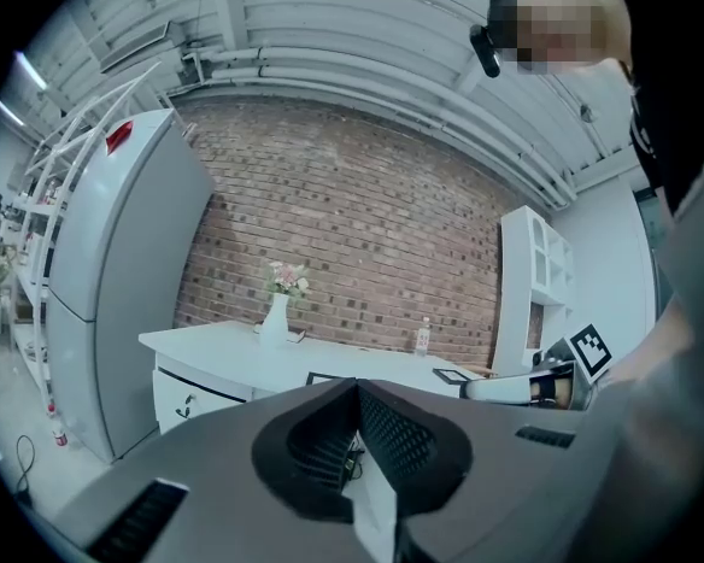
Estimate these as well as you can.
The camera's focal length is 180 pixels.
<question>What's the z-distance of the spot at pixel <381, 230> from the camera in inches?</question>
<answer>43.8</answer>
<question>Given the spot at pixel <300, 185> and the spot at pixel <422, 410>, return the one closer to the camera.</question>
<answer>spot at pixel <422, 410></answer>
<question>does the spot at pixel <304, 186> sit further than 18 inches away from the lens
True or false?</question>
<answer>True</answer>
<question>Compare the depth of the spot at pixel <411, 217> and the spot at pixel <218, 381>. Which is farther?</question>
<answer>spot at pixel <411, 217></answer>
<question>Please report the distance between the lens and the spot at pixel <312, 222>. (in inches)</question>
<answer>41.3</answer>
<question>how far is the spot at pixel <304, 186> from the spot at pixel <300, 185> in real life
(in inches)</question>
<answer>1.0</answer>
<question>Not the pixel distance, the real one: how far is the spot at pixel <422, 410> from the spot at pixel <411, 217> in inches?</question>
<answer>49.5</answer>
